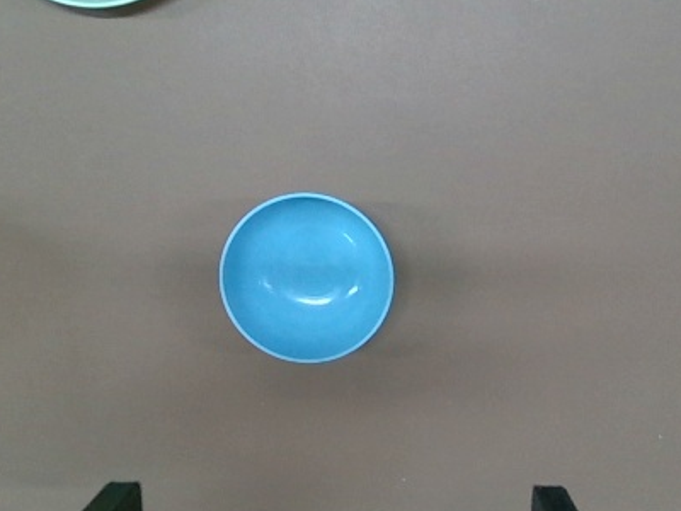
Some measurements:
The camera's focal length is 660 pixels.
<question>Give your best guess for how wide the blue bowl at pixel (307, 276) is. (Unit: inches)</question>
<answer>5 inches</answer>
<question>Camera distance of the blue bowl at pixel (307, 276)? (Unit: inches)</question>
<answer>22 inches</answer>
